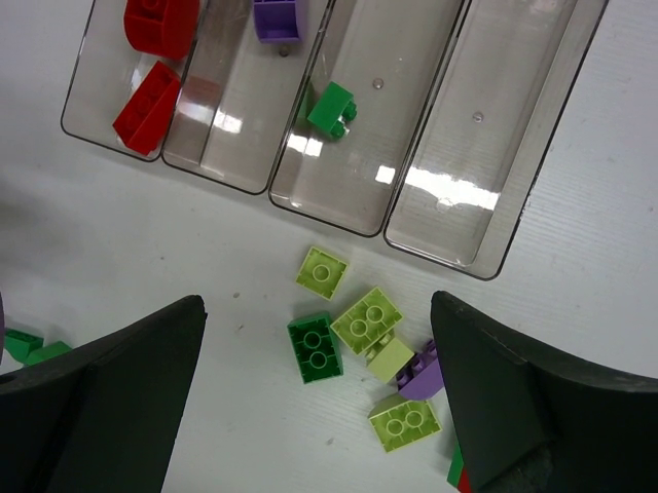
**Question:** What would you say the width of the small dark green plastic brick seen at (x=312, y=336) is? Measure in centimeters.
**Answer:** ~3.4 cm

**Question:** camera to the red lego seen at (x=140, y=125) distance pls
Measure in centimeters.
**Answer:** ~29.9 cm

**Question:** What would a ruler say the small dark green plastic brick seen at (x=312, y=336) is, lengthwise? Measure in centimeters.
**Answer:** ~4.9 cm

